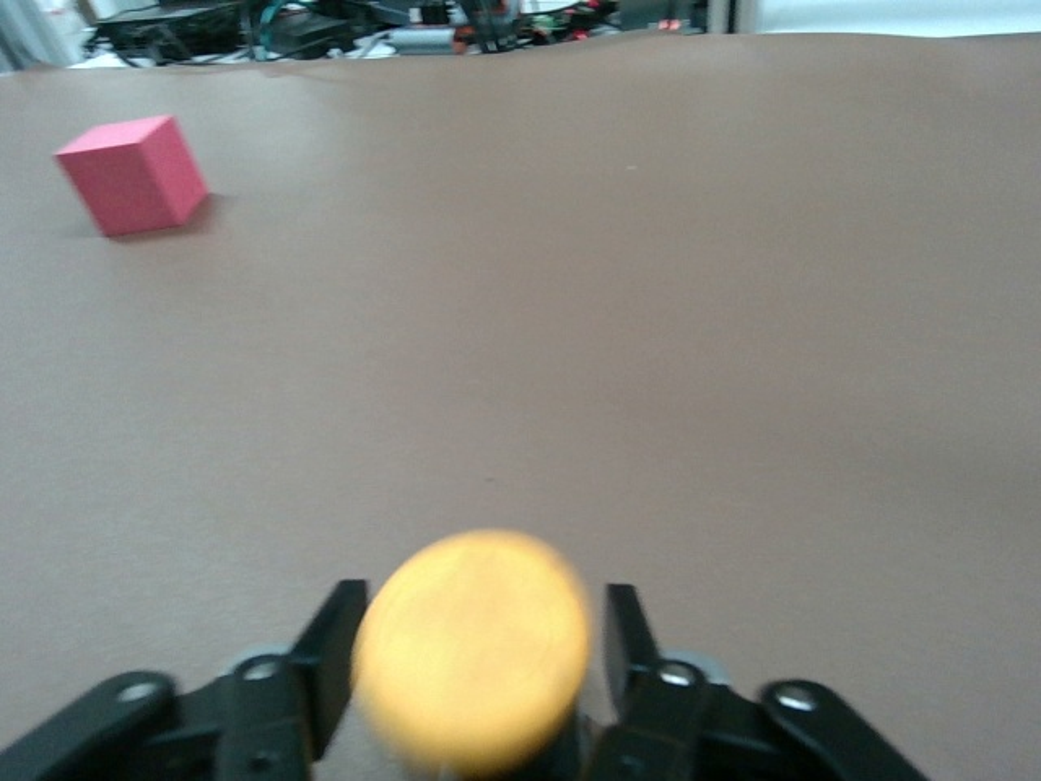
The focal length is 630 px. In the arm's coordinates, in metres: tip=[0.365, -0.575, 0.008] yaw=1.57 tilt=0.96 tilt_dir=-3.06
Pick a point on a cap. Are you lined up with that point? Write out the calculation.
Cap: at (472, 646)
Spot straight below the gripper: (486, 635)
Error right in the image ≈ 0.005 m (measured parallel to the ground, though from here the point appears left of the landing spot)
Error up in the image ≈ -0.025 m
Image right, in the arm's axes = (cos(yaw), sin(yaw)) = (cos(1.57), sin(1.57)) = (0.001, 1.000)
Image up, in the arm's axes = (-sin(yaw), cos(yaw)) = (-1.000, 0.001)
Move = error right * image right + error up * image up = 0.005 * (0.001, 1.000) + (-0.025) * (-1.000, 0.001) = (0.025, 0.005) m
Target = tip + move = (0.365, -0.575) + (0.025, 0.005) = (0.390, -0.570) m
Distance to move = sqrt(0.025^2 + 0.005^2) = 0.025 m
Lined up (within 0.02 m)? 0.025 >= 0.02, so no
